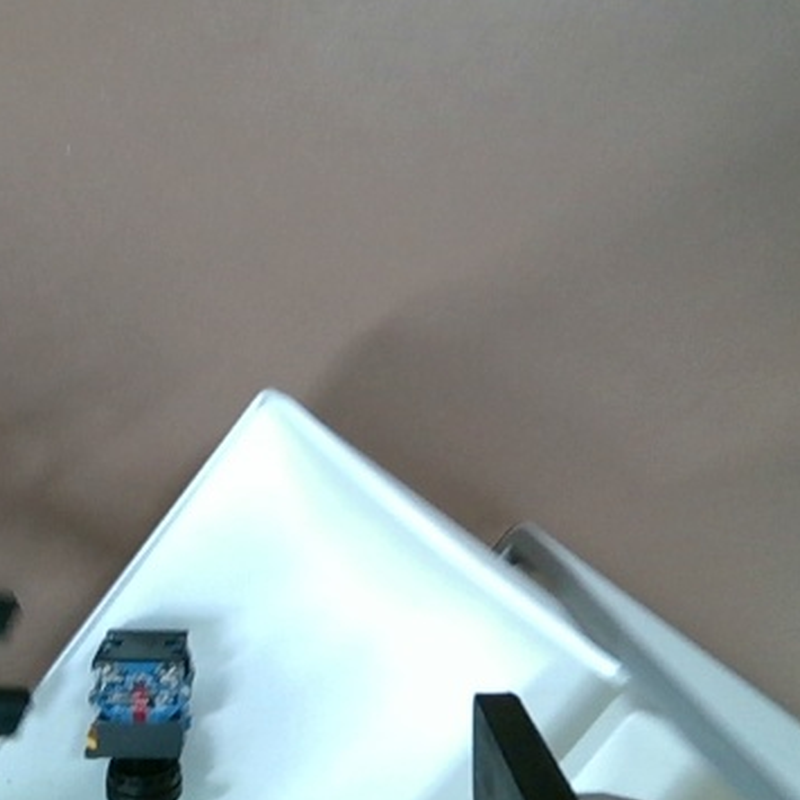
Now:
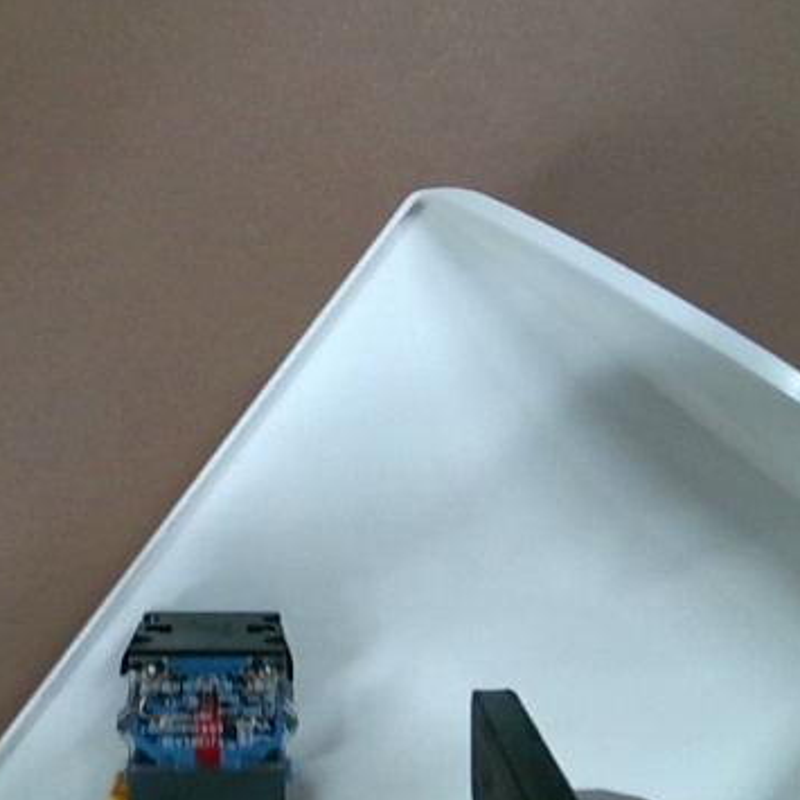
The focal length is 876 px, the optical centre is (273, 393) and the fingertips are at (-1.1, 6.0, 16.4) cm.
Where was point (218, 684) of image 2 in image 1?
[145, 677]
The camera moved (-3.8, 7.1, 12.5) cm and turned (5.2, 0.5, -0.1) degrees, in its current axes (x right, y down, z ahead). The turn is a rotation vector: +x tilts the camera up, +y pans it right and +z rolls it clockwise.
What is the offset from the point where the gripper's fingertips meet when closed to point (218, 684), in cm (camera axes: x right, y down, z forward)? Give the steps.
Same point in image 1: (145, 677)
Lens distortion: small
Without the rotation = (145, 677) rotated by (-5.2, -0.5, 0.1) degrees = (132, 768)
Parallax in x = 132 - 218 = -86 px
Pixels from centre = 132 - 273 = -141 px
Depth = (focal length * move right - pixels from centre * move ahead) / parallax = (876 * (-3.8) - (-141) * 12.5) / (-86) = (-3328.8 - (-1762.5)) / (-86) = -1566.3 / (-86) = 18.2 cm
Right of the camera = (x - centre x) * depth / focal length = (218 - 273) * 18.2 / 876 = -1.1 cm
Down from the camera = (y - centre y) * depth / focal length = (684 - 393) * 18.2 / 876 = 6.0 cm
From the fingertips = (right, down, depth) - fingertips = (-1.1, 6.0, 18.2) - (-1.1, 6.0, 16.4) = (0.0, 0.0, 1.8) cm
Is that point where the fingertips would close? no
